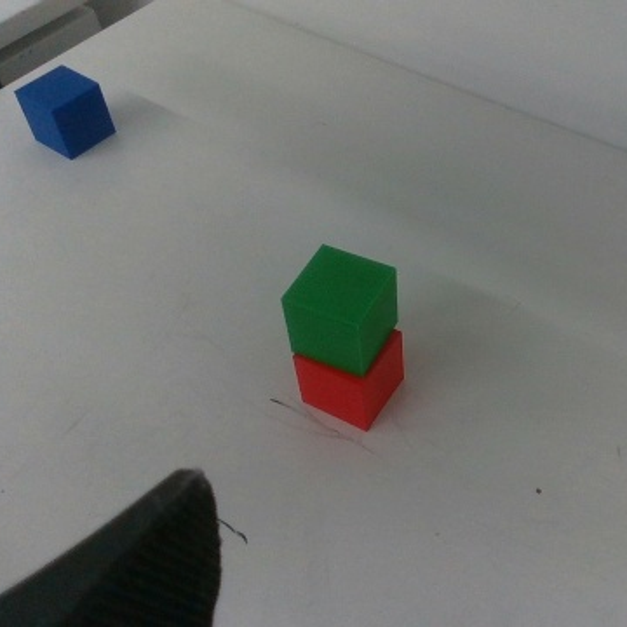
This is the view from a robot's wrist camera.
Along the viewing direction, how far away is the green cube at (342, 295)?
Answer:
0.451 m
How far ahead of the fingertips is the red cube at (345, 394), measured along the gripper's pointing direction?
Answer:
0.345 m
is the gripper right of the red cube at (345, 394)
Answer:
yes
Looking at the image, how far left or right of the fingertips is the green cube at (342, 295)?
Answer:
left 0.052 m
